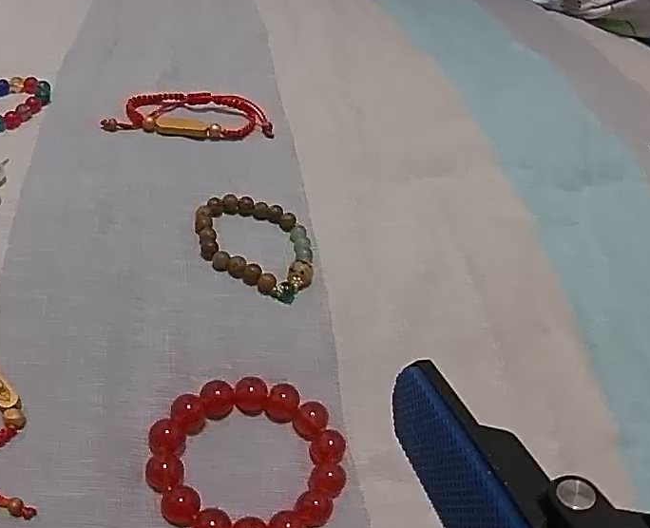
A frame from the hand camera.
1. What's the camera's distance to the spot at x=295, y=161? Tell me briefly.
That's 32.9 centimeters.
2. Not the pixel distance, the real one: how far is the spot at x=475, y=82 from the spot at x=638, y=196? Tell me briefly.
Just about 16.5 centimeters.
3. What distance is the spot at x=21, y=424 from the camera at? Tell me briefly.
I'd say 18.6 centimeters.
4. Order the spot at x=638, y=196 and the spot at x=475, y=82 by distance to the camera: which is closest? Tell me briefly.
The closer one is the spot at x=638, y=196.
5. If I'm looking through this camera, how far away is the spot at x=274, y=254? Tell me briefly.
It's about 27.8 centimeters away.
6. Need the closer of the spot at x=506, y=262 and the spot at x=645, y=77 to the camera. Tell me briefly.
The closer one is the spot at x=506, y=262.
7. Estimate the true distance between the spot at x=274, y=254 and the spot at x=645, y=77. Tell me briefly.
Best guess: 57.4 centimeters.
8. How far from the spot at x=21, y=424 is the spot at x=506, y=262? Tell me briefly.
Around 25.2 centimeters.
